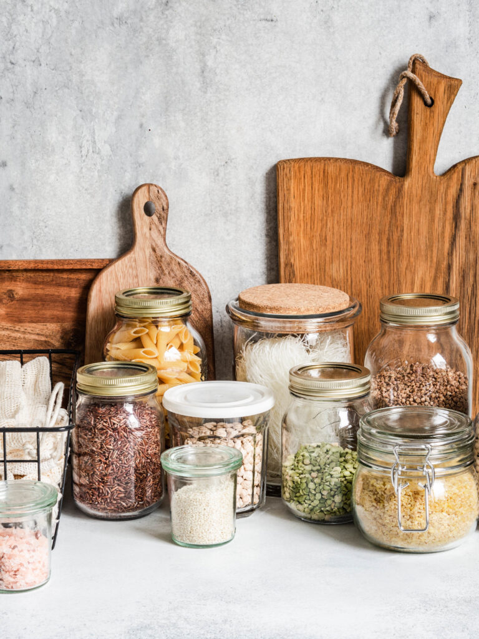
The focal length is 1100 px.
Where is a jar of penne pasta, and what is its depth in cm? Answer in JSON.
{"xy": [157, 335], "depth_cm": 100.2}
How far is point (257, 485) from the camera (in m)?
0.946
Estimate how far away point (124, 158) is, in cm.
107.3
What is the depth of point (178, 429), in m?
0.937
